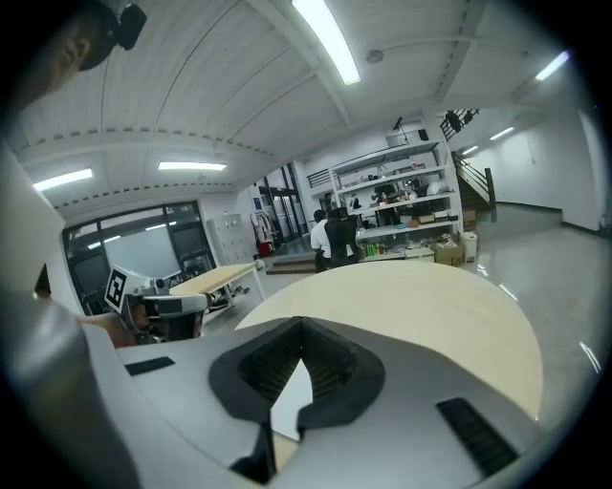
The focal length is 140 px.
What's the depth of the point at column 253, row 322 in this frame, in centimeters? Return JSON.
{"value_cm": 52.7}

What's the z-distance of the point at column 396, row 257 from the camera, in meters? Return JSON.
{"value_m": 1.739}

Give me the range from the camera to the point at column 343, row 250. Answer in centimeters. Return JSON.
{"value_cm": 163.7}

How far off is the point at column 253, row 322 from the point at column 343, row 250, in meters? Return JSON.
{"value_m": 1.311}

